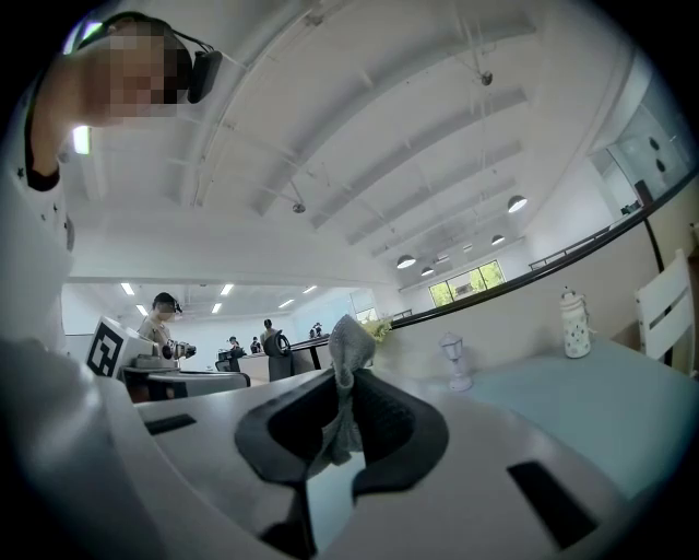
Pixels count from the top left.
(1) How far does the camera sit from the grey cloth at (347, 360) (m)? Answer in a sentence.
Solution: That's 0.10 meters.
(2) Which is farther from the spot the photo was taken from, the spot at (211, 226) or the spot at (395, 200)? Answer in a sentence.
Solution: The spot at (395, 200) lies farther out.
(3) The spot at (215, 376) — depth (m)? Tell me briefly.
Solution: Roughly 0.13 meters.
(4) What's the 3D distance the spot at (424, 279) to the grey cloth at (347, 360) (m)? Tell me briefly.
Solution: Straight line: 5.93 meters.
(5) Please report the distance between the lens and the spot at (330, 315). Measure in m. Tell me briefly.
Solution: Close to 5.02 meters.
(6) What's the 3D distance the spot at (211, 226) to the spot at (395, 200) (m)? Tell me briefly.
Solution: 4.00 meters
